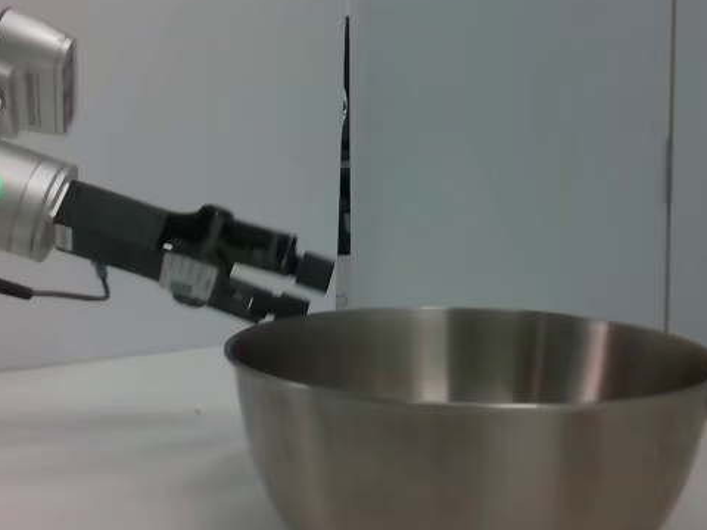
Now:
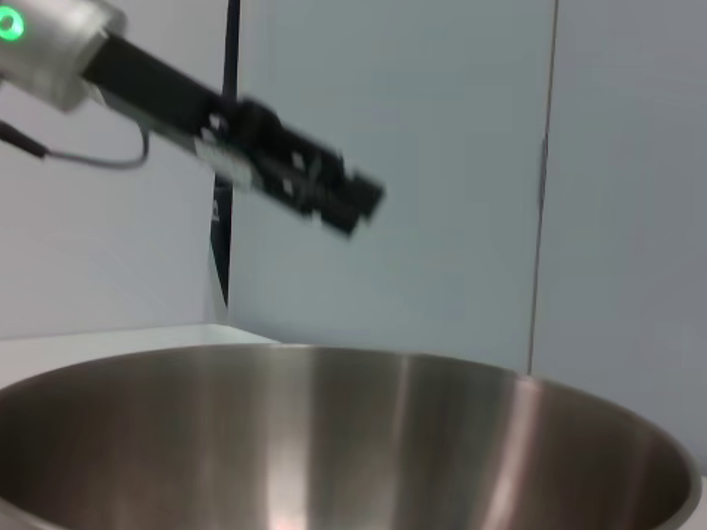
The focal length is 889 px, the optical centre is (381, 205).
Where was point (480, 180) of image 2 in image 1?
[605, 180]
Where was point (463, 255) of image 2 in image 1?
[591, 254]
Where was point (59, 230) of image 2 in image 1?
hidden
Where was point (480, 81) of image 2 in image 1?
[599, 85]
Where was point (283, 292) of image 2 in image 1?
[411, 299]
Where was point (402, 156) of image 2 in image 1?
[524, 162]
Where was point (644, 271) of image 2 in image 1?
out of view
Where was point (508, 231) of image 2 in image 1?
[637, 228]
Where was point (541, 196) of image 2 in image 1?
[668, 192]
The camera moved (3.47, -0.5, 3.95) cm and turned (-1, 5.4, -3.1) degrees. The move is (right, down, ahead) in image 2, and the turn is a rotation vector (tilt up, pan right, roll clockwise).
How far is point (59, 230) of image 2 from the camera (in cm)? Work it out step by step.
Match in image 1: hidden, so can't triangulate
Estimated depth ~ 80.8 cm
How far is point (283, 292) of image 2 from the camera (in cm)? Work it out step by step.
Match in image 1: (411, 299)
Lens distortion: small
With the camera's turn undone = (411, 299) rotated by (1, -5.4, 3.1) degrees = (322, 283)
Shift in x = 322 - 283 = 39 px
Pixels from centre = 322 - 381 = -59 px
Depth = (focal length * move right - pixels from centre * move ahead) / shift = (889 * 3.47 - (-59) * 3.95) / 39 = (3084.83 - (-233.05)) / 39 = 3317.88 / 39 = 85.1 cm
